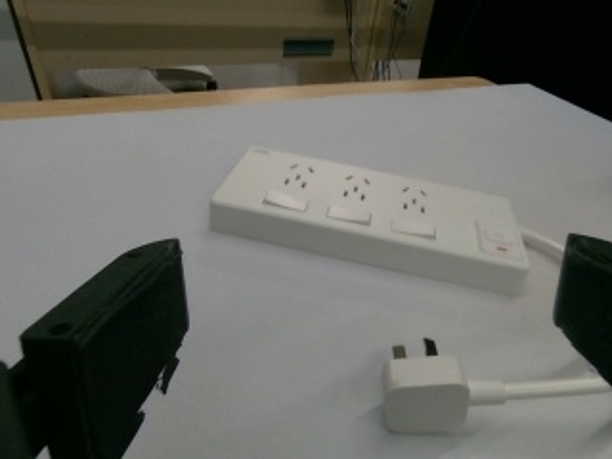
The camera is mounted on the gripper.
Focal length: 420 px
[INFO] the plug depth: 171 millimetres
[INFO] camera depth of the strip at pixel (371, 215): 282 millimetres
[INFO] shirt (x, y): no shirt in view
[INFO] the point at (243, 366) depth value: 207 millimetres
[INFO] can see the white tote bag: false
